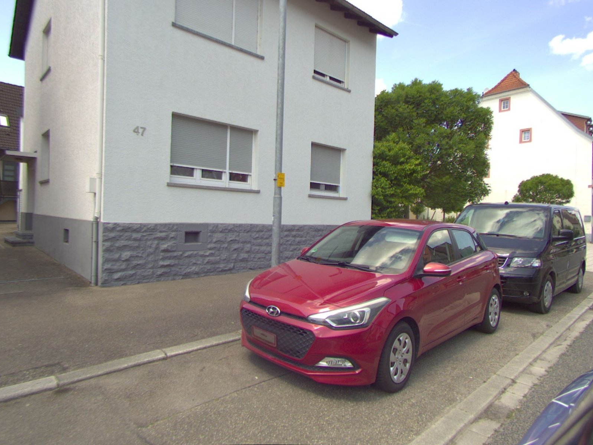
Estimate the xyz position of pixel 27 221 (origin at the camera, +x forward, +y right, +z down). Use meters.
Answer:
(11.71, -9.05, -0.03)

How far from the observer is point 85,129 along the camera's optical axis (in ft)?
23.2

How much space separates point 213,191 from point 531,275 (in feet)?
19.4

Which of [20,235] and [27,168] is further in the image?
[27,168]

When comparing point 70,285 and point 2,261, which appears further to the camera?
point 2,261

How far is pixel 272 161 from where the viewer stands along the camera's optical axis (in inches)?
349

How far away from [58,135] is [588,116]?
1576 inches

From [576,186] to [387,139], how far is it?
27619 millimetres

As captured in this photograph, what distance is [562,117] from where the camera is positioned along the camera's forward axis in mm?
32727

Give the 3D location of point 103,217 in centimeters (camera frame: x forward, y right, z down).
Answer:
(624, -339, -9)

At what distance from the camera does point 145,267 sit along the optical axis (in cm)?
676

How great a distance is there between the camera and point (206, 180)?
25.8 ft

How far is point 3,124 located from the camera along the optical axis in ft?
74.3

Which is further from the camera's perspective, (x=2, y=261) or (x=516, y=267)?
(x=2, y=261)

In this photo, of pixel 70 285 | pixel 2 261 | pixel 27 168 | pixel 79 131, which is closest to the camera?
pixel 70 285

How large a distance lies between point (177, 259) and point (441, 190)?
10.3 metres

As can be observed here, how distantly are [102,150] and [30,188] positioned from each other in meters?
7.82

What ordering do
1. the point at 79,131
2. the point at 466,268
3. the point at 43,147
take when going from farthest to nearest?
the point at 43,147, the point at 79,131, the point at 466,268

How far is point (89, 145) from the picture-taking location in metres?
6.86

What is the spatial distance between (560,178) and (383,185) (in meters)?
22.1

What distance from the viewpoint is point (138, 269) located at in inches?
263

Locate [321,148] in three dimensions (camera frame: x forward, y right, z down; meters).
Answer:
(10.28, 0.67, -1.98)

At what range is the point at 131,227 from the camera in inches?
258
